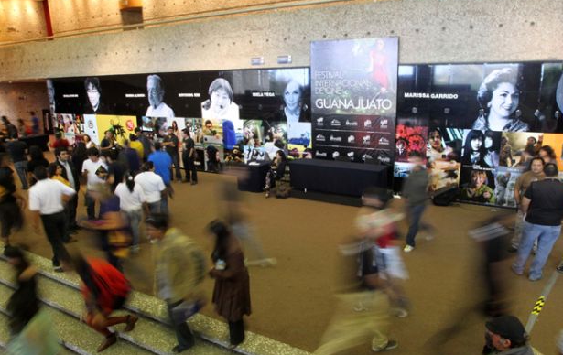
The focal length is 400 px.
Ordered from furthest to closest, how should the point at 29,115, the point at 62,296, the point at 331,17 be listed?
the point at 29,115
the point at 331,17
the point at 62,296

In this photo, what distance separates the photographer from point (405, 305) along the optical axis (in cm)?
526

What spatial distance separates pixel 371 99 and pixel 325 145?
182 centimetres

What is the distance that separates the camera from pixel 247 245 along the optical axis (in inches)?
284

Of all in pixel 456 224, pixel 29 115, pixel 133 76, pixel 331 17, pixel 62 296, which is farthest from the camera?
pixel 29 115

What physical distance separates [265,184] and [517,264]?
22.0 feet

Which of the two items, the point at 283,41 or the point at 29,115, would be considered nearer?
the point at 283,41

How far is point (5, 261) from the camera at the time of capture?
7.10 meters

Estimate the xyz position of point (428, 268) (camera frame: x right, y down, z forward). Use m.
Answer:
(2.35, 1.45, 6.44)

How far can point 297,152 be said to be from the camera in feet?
39.0

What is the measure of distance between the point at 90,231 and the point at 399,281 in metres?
4.27

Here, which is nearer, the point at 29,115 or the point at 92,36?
the point at 92,36

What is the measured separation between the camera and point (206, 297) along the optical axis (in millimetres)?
5767

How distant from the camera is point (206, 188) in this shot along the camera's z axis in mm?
11825

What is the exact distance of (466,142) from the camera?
941 cm

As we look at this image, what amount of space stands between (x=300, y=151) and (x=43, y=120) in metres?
18.3

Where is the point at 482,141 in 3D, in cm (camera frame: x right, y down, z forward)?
(458, -82, 922)

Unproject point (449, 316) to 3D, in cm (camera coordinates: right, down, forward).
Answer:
(214, 176, 513)

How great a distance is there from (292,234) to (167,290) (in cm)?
402

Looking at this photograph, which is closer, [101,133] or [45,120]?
[101,133]

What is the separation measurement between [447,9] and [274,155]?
5978mm

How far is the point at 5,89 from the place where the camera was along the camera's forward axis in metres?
21.1

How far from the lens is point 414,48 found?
9.51 meters
